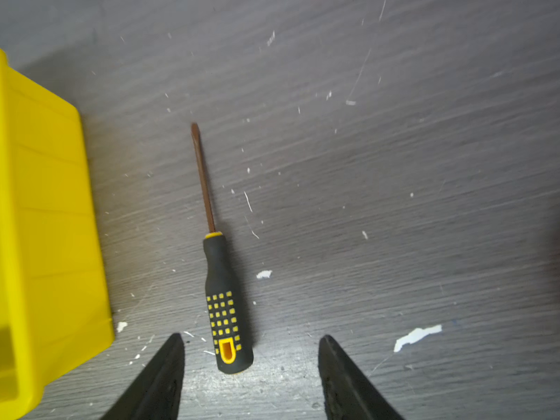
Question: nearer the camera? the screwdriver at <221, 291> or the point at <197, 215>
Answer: screwdriver at <221, 291>

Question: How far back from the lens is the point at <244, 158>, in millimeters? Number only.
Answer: 198

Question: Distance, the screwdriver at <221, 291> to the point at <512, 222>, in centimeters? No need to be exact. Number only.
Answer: 20

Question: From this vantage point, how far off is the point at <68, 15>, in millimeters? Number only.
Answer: 240

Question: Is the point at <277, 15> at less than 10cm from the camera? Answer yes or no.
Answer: No

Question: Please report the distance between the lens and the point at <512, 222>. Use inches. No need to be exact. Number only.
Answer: 7

